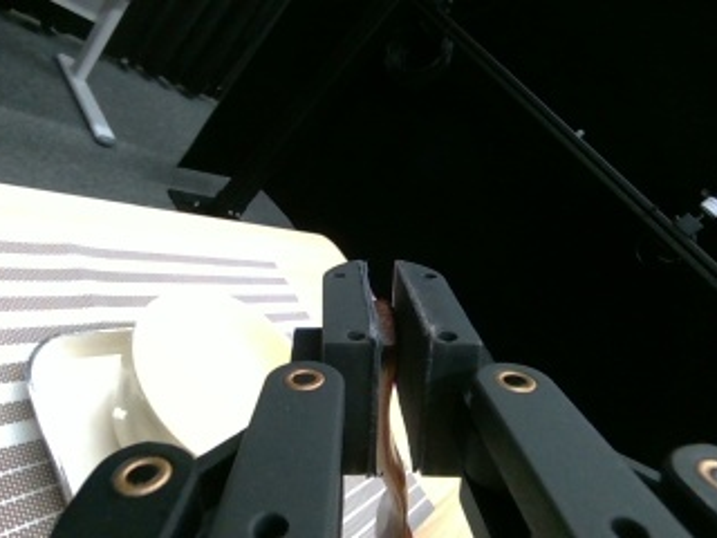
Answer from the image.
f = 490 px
Do you have the bowl in sight?

yes

